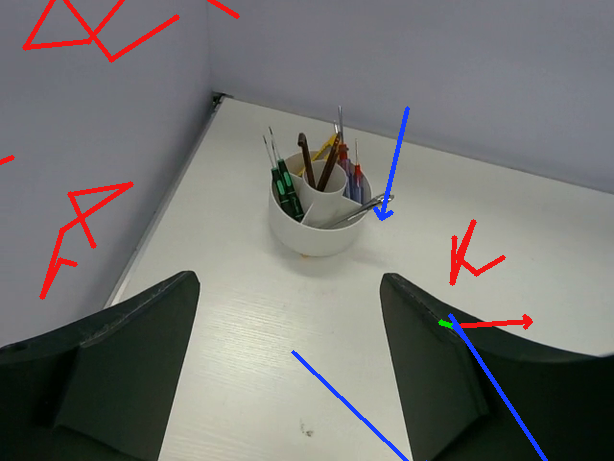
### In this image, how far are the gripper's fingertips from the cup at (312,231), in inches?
About 13.7in straight-line.

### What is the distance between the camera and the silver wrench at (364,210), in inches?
Estimated at 20.3in.

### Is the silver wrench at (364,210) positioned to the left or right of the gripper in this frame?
Right.

